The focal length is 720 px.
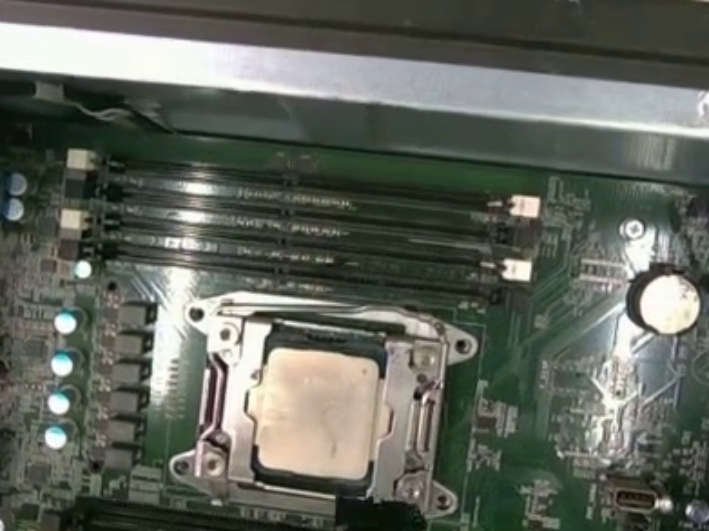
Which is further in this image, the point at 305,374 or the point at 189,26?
the point at 305,374

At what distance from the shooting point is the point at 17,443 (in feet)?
0.862

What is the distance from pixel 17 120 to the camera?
0.840 ft

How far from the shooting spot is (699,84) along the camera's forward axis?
0.100 m

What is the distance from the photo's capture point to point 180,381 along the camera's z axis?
0.848 ft

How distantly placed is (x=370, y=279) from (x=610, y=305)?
0.084 m

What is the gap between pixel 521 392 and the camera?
0.254 metres

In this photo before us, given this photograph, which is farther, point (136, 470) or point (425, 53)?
point (136, 470)

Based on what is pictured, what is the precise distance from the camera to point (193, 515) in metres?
0.260

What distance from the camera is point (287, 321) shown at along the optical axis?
0.251m

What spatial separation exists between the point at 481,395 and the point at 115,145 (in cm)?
15.8

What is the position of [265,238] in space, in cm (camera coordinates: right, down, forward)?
(-3.2, -1.0, 25.3)

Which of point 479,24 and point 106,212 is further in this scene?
point 106,212

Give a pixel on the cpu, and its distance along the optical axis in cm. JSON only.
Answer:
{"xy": [316, 415], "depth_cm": 24.9}

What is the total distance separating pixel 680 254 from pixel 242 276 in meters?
0.153

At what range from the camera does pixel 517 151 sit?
22.2 cm

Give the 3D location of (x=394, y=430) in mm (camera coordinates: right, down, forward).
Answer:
(14, 57, 249)

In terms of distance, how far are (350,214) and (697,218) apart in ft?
0.392
